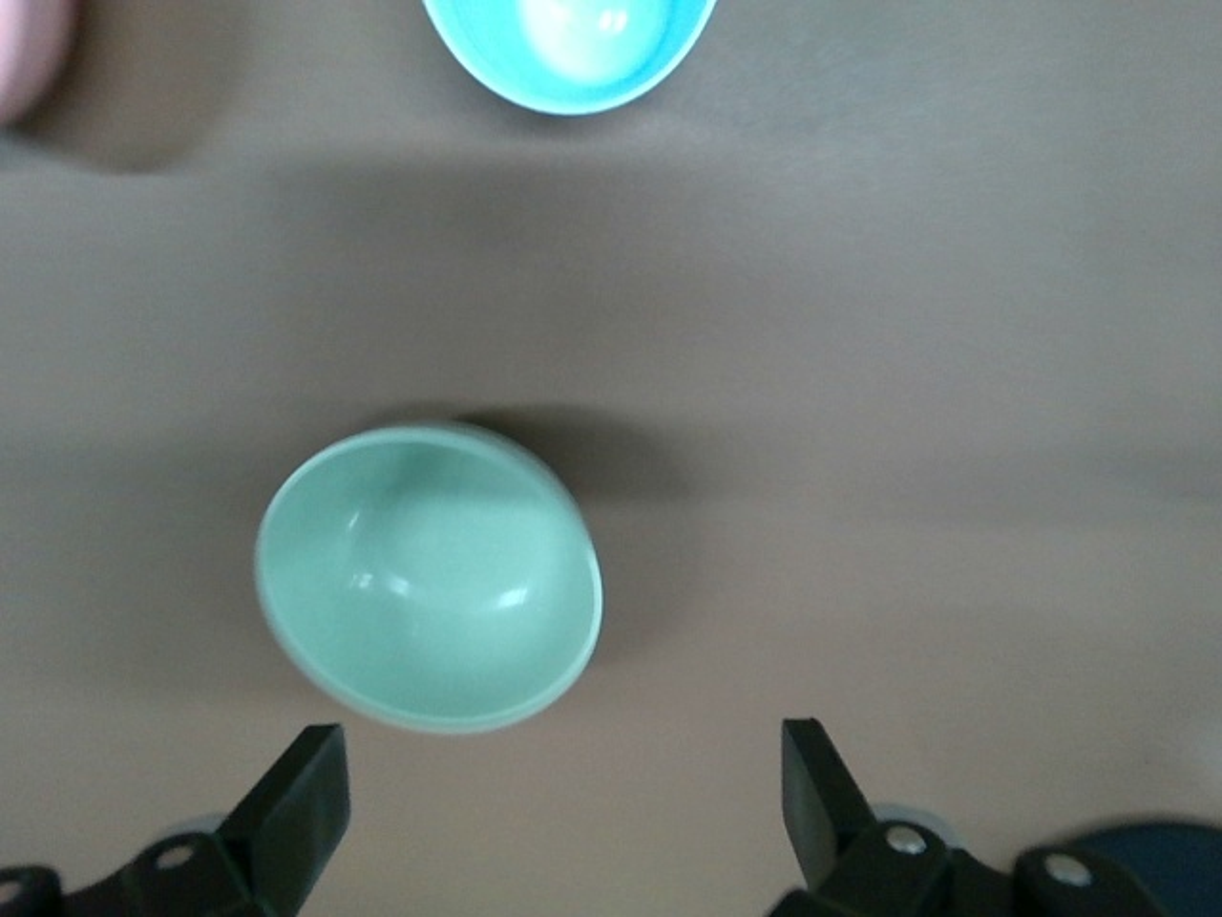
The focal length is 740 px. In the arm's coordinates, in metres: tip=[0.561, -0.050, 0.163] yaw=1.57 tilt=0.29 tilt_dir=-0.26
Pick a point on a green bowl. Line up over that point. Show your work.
Green bowl: at (430, 587)
Going straight down, the gripper lands at: (615, 452)
Gap right in the image: about -0.084 m
Gap up in the image: about -0.063 m
Image right, in the arm's axes = (cos(yaw), sin(yaw)) = (cos(1.57), sin(1.57)) = (0.001, 1.000)
Image up, in the arm's axes = (-sin(yaw), cos(yaw)) = (-1.000, 0.001)
Move = gap right * image right + gap up * image up = -0.084 * (0.001, 1.000) + (-0.063) * (-1.000, 0.001) = (0.063, -0.084) m
Target = tip + move = (0.561, -0.050) + (0.063, -0.084) = (0.624, -0.134) m
Distance to move = sqrt(0.063^2 + (-0.084)^2) = 0.105 m
Lined up before the move (within 0.02 m)? 0.105 >= 0.02, so no
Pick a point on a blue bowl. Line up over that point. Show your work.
Blue bowl: at (554, 56)
Going straight down, the gripper lands at: (615, 452)
Gap right in the image: about -0.018 m
Gap up in the image: about 0.150 m
Image right, in the arm's axes = (cos(yaw), sin(yaw)) = (cos(1.57), sin(1.57)) = (0.001, 1.000)
Image up, in the arm's axes = (-sin(yaw), cos(yaw)) = (-1.000, 0.001)
Move = gap right * image right + gap up * image up = -0.018 * (0.001, 1.000) + 0.150 * (-1.000, 0.001) = (-0.150, -0.018) m
Target = tip + move = (0.561, -0.050) + (-0.150, -0.018) = (0.411, -0.068) m
Distance to move = sqrt((-0.150)^2 + (-0.018)^2) = 0.151 m
Lined up before the move (within 0.02 m)? 0.151 >= 0.02, so no
